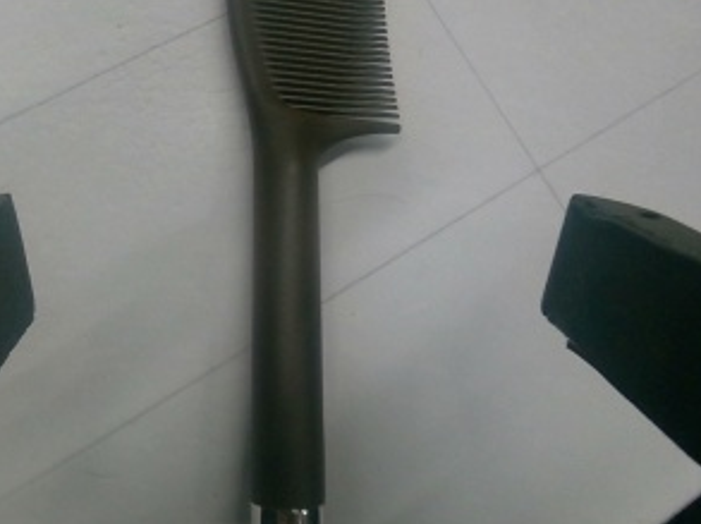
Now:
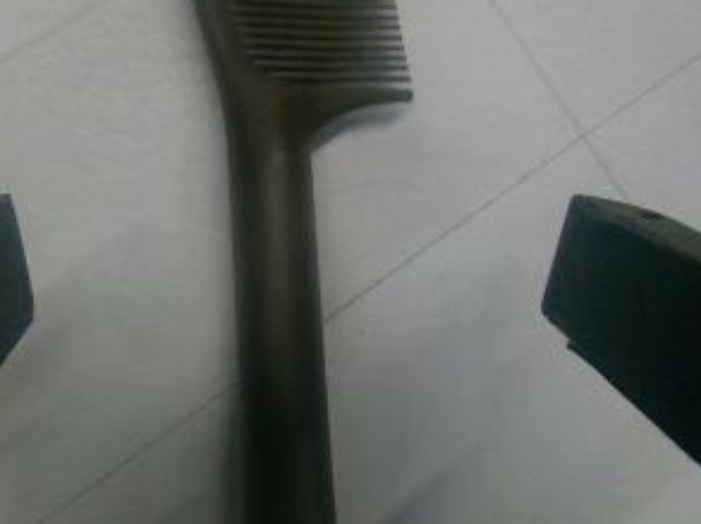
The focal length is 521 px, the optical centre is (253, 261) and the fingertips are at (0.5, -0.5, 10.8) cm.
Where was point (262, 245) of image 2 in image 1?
[276, 235]
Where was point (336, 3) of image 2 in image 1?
[343, 55]
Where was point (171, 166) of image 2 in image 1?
[207, 172]
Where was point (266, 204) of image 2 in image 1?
[281, 204]
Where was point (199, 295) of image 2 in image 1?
[222, 276]
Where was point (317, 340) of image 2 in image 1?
[316, 321]
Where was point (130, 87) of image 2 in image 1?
[179, 109]
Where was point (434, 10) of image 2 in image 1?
[420, 65]
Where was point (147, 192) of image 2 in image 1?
[186, 191]
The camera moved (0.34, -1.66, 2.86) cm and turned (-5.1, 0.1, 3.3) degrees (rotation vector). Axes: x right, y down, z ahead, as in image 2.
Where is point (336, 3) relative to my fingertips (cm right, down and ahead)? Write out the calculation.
Same point in image 1: (343, 55)
Lens distortion: small
Without the rotation = (343, 55) rotated by (5.1, -0.1, -3.3) degrees = (332, -6)
Parallax in y = -6 - 3 = -9 px, too small to triangulate
Depth ≈ 10.6 cm
Right of the camera = (x - centre x) · depth / focal length = (336 - 253) · 10.6 / 521 = 1.7 cm
Down from the camera = (y - centre y) · depth / focal length = (3 - 261) · 10.6 / 521 = -5.2 cm
From the fingertips = (right, down, depth) - fingertips = (1.7, -5.2, 10.6) - (0.5, -0.5, 10.8) = (1.2, -4.7, -0.2) cm
If I closed now, would that point be between the fingertips? no
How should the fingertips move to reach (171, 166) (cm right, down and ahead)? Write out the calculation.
Same point in image 1: (207, 172)
Lens distortion: small
Without the rotation = (207, 172) rotated by (5.1, -0.1, -3.3) degrees = (199, 126)
Parallax in y = 126 - 166 = -40 px
Pixels from centre = 126 - 261 = -135 px
Depth = (focal length · move down - pixels from centre · move ahead) / parallax = (521 · (-1.66) - (-135) · 2.86) / (-40) = (-864.86 - (-386.1)) / (-40) = -478.76 / (-40) = 12.0 cm
Right of the camera = (x - centre x) · depth / focal length = (171 - 253) · 12.0 / 521 = -1.9 cm
Down from the camera = (y - centre y) · depth / focal length = (166 - 261) · 12.0 / 521 = -2.2 cm
From the fingertips = (right, down, depth) - fingertips = (-1.9, -2.2, 12.0) - (0.5, -0.5, 10.8) = (-2.4, -1.7, 1.2) cm
If I closed now, would that point be between the fingertips? no
